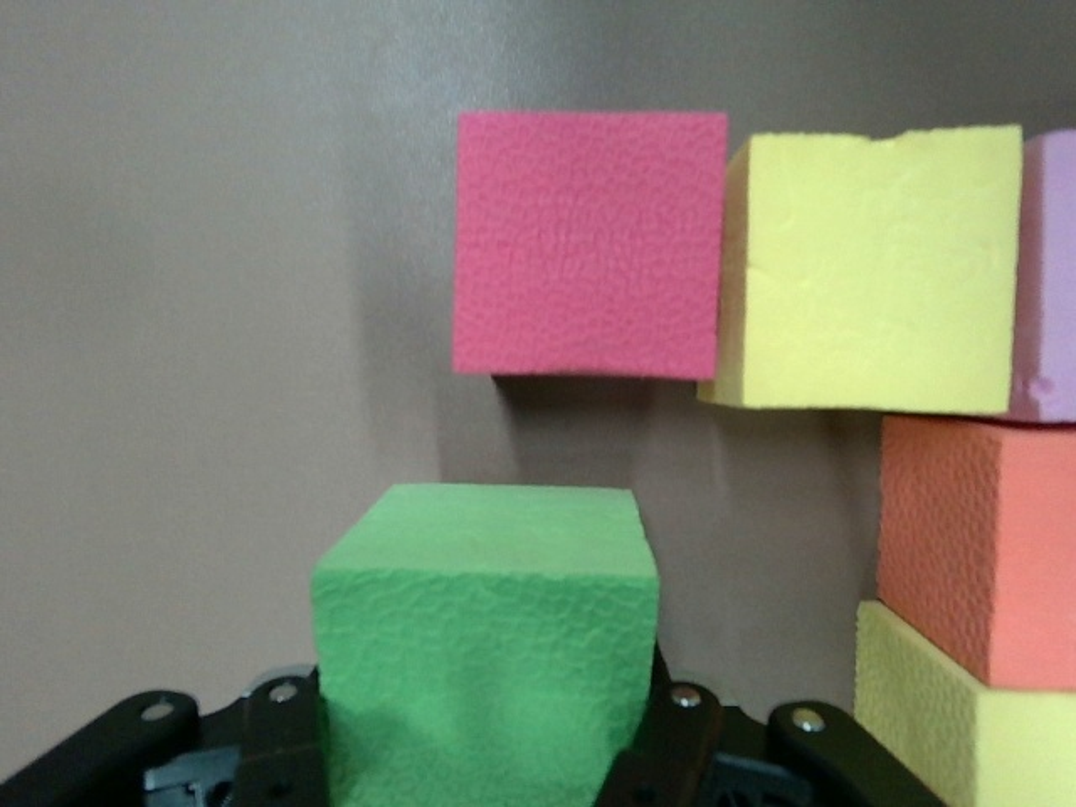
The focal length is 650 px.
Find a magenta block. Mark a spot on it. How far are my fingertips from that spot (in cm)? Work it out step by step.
Where the fingertips would meet: at (502, 656), depth ≈ 16.4 cm
Magenta block: at (589, 210), depth ≈ 14.7 cm
Forward = object depth - fingertip depth = 14.7 - 16.4 = -1.7 cm
Right of the fingertips ≈ 2.1 cm
Down from the fingertips ≈ -10.7 cm
Distance = √(forward² + right² + down²) = √((-1.7)² + 2.1² + (-10.7)²) = 11.0 cm
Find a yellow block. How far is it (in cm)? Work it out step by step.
Pixel: (868, 261)
Edge pixels: (857, 406), (864, 137)
Apparent size = √((864 - 857)² + (406 - 137)²) = 269 px
Actual size ≈ 5.9 cm
Depth = focal length · actual size / apparent size = 650 · 5.9 / 269 = 14.3 cm
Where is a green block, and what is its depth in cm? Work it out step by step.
Pixel: (488, 612)
Edge pixels: (318, 645), (653, 645)
Apparent size = 653 - 318 = 335 px
Actual size ≈ 5.6 cm
Depth = focal length · actual size / apparent size = 650 · 5.6 / 335 = 10.9 cm
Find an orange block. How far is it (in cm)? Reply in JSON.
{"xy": [977, 553], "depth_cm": 15.2}
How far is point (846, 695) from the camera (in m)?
0.208
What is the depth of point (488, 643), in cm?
10.8
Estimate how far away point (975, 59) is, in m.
0.195
